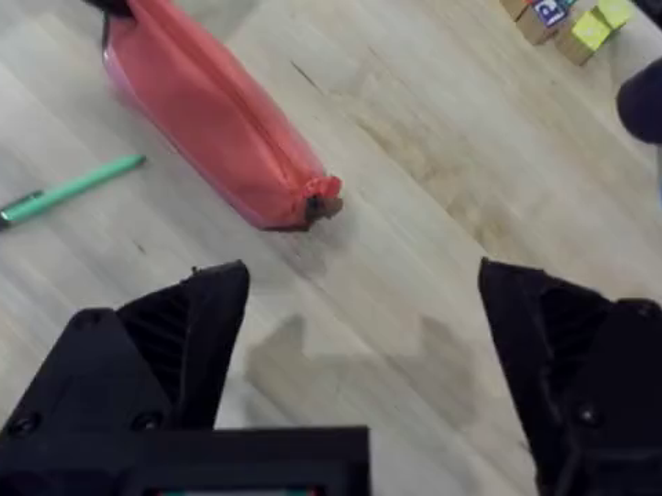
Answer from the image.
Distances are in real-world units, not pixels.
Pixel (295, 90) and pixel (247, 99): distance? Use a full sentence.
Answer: Pixel (295, 90) and pixel (247, 99) sit about 10.5 centimeters from each other.
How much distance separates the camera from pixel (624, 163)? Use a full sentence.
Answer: Relative to the camera, pixel (624, 163) sits at a depth of 48.2 centimeters.
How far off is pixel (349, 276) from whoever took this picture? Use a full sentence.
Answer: In this image, the depth of pixel (349, 276) is roughly 44.1 centimeters.
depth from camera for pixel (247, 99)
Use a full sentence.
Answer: Pixel (247, 99) lies at roughly 36.8 centimeters from the camera.
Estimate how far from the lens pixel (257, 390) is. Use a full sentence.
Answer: The camera is separated from pixel (257, 390) by 42.1 centimeters.
